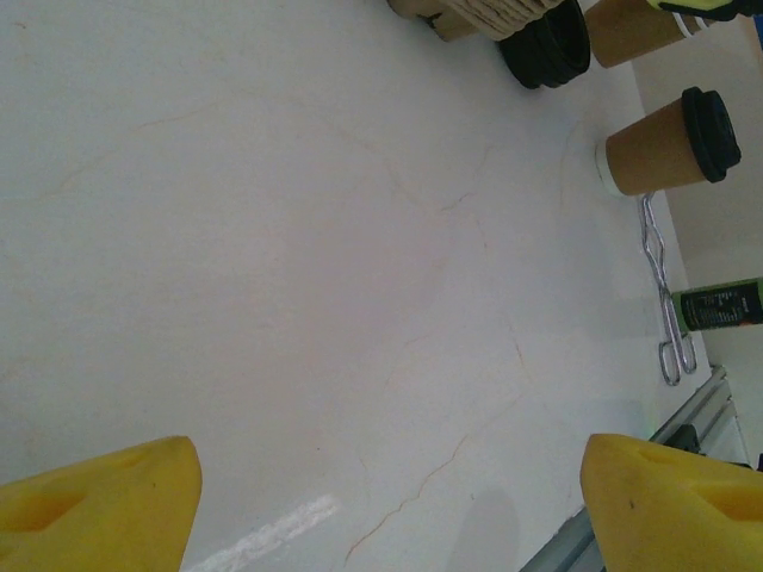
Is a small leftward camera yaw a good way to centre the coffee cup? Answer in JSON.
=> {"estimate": "no"}
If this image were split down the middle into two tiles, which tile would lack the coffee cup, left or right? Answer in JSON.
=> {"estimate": "left"}
